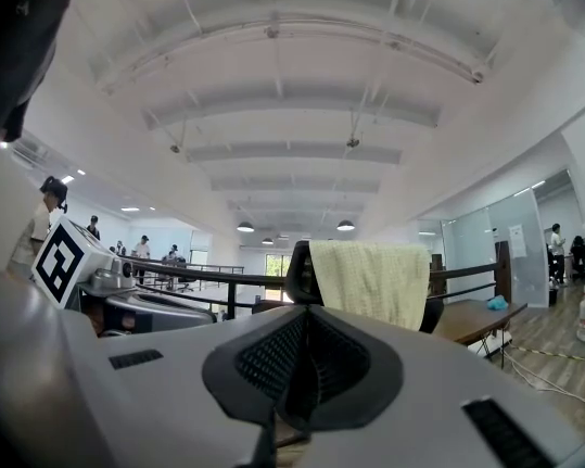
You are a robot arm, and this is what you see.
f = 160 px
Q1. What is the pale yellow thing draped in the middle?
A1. It is a textured cloth, like a towel.

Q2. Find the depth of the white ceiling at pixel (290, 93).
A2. 7.2 feet.

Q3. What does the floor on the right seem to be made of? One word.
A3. Wood

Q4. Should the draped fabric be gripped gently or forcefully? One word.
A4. Gently

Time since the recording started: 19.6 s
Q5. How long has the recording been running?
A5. 19.6 seconds

